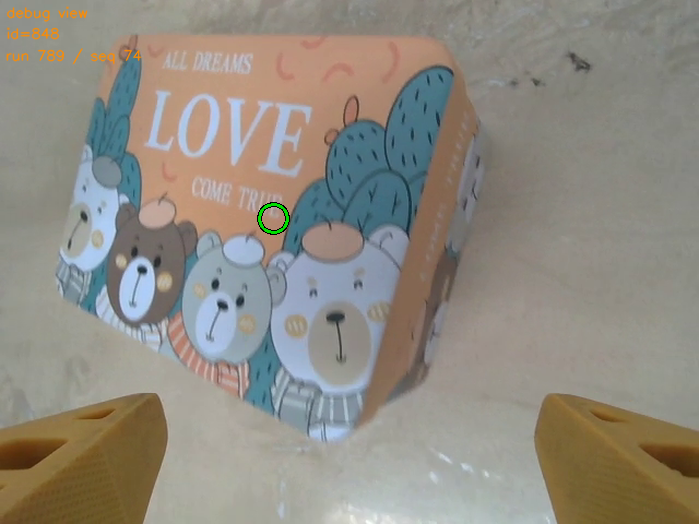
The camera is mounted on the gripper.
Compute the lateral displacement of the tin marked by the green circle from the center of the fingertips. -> 2.7 centimetres to the left
